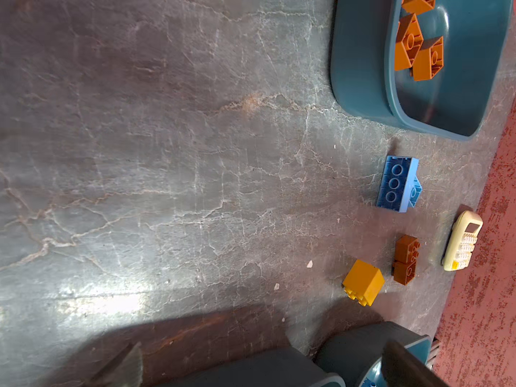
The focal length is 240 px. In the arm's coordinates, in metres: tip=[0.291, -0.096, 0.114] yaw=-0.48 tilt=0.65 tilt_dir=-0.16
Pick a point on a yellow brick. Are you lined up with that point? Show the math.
Yellow brick: pixel (363, 282)
Going straight down, the gripper lands at: (173, 257)
Offset right in the image ≈ 0.219 m
Offset up in the image ≈ -0.083 m
Image right, in the arm's axes = (cos(yaw), sin(yaw)) = (cos(-0.48), sin(-0.48)) = (0.887, -0.462)
Image up, in the arm's axes = (-sin(yaw), cos(yaw)) = (0.462, 0.887)
Move = offset right × image right + offset up × image up = 0.219 × (0.887, -0.462) + (-0.083) × (0.462, 0.887) = (0.156, -0.175) m
Target = tip + move = (0.291, -0.096) + (0.156, -0.175) = (0.447, -0.271) m
Distance to move = √(0.156² + (-0.175)²) = 0.234 m
Lined up (within 0.02 m)? 0.234 ≥ 0.02, so no
